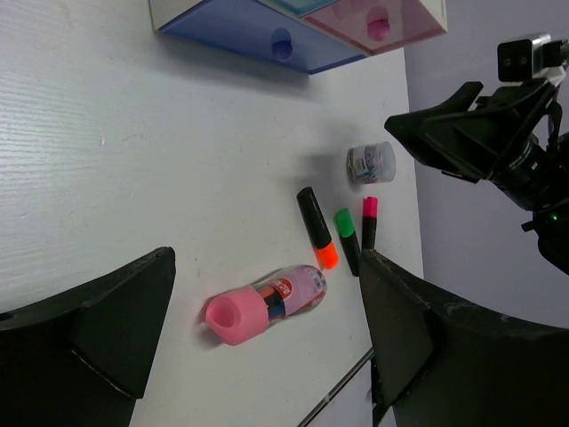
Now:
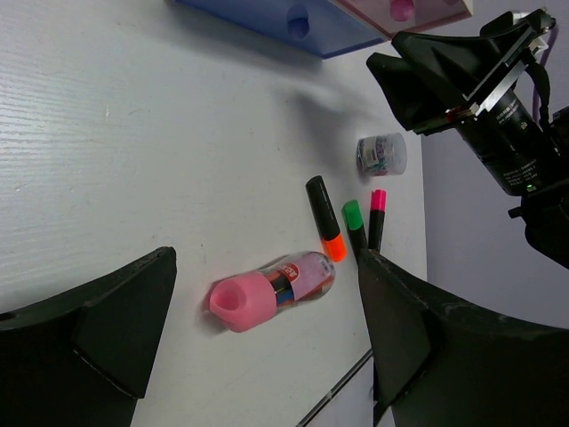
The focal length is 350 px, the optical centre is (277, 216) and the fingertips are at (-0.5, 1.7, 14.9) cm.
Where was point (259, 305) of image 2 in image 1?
[252, 320]
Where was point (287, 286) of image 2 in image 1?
[279, 301]
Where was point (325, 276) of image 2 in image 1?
[317, 292]
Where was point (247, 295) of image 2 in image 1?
[241, 311]
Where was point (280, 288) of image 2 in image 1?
[273, 303]
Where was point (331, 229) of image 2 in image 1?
[322, 237]
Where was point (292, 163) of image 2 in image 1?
[282, 176]
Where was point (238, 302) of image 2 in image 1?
[232, 318]
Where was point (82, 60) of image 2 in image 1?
[78, 94]
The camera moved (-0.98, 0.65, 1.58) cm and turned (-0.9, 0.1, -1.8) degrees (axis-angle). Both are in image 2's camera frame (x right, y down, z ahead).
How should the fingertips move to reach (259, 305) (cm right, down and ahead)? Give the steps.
In image 1: (252, 320)
Lens distortion: small
Without the rotation = (252, 320) rotated by (0.9, -0.1, 1.8) degrees = (248, 313)
Parallax in x = 248 - 259 = -11 px
Pixels from centre = 248 - 277 = -29 px
Depth = (focal length * move right - pixels from centre * move ahead) / parallax = (350 * (-0.98) - (-29) * 1.58) / (-11) = (-343 - (-45.82)) / (-11) = -297.18 / (-11) = 27.0 cm
Right of the camera = (x - centre x) * depth / focal length = (259 - 277) * 27.0 / 350 = -1.4 cm
Down from the camera = (y - centre y) * depth / focal length = (305 - 216) * 27.0 / 350 = 6.9 cm
From the fingertips = (right, down, depth) - fingertips = (-1.4, 6.9, 27.0) - (-0.5, 1.7, 14.9) = (-0.9, 5.2, 12.1) cm
Between the fingers? no
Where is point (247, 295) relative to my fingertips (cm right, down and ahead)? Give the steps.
In image 1: (241, 311)
Lens distortion: small, but the parallax is too slight for a reliable depth
Estimated depth ≈ 25.5 cm
Right of the camera = (x - centre x) * depth / focal length = (247 - 277) * 25.5 / 350 = -2.2 cm
Down from the camera = (y - centre y) * depth / focal length = (295 - 216) * 25.5 / 350 = 5.8 cm
From the fingertips = (right, down, depth) - fingertips = (-2.2, 5.8, 25.5) - (-0.5, 1.7, 14.9) = (-1.7, 4.1, 10.6) cm
Between the fingers? no
